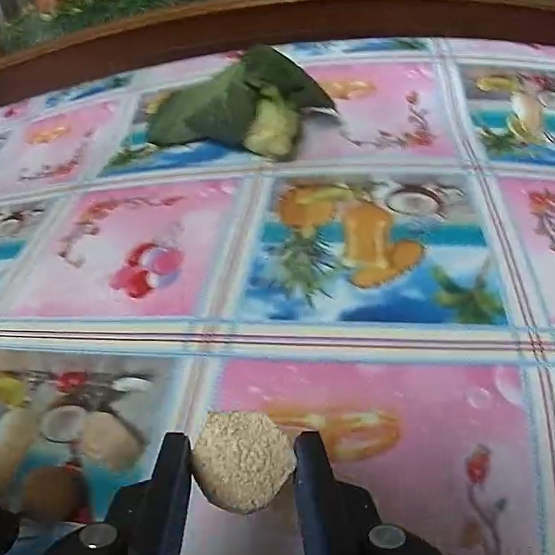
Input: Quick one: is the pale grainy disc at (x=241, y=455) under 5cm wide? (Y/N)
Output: Y
